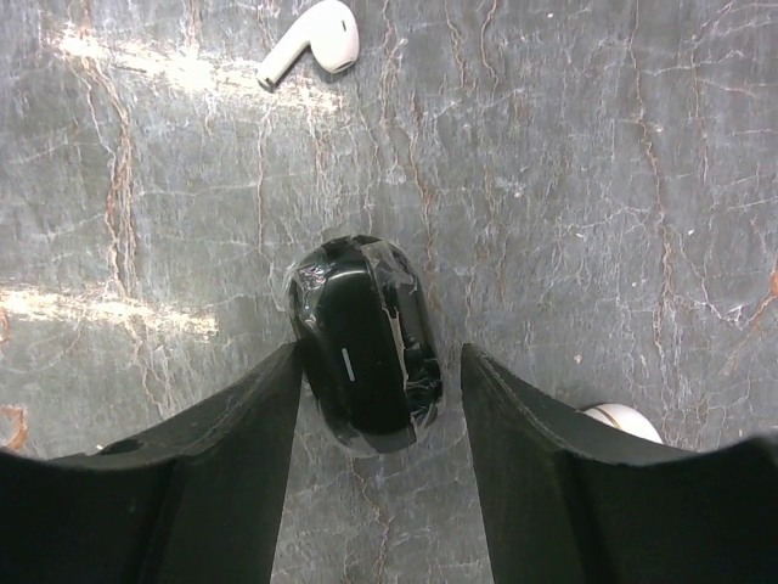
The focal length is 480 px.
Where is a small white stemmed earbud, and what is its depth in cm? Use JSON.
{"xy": [325, 27], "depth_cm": 13.1}
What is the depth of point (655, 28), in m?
0.160
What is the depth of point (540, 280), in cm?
16.5
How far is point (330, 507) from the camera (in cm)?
16.3
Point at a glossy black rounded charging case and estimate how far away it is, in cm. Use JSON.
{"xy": [360, 321], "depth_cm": 12.9}
